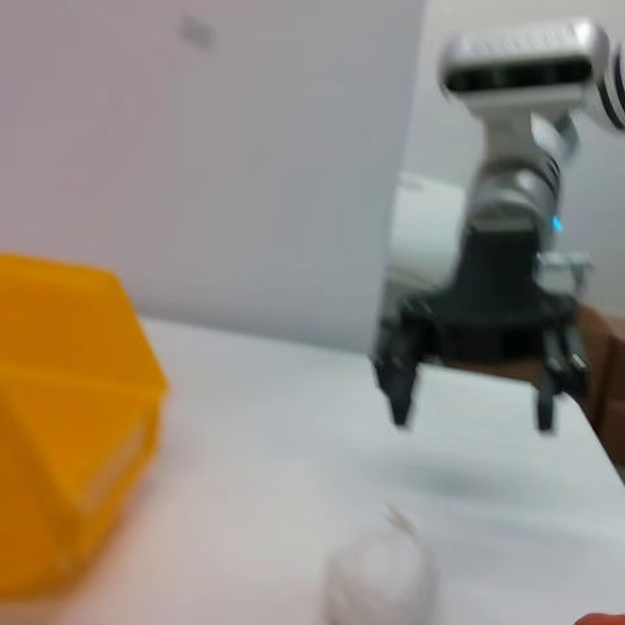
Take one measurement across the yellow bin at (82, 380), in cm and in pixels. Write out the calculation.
Actual span ≈ 15.5 cm
Edges: (83, 267), (83, 565)
Span in pixels = 565 - 267 = 298 px
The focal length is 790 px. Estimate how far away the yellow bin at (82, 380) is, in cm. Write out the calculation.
Depth = focal length * actual span / span in pixels = 790 * 15.5 / 298 = 41.1 cm
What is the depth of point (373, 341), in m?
0.832
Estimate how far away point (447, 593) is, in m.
0.417
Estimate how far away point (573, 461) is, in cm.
61.7
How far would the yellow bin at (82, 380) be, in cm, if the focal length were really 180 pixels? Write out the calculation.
Depth = focal length * actual span / span in pixels = 180 * 15.5 / 298 = 9.4 cm
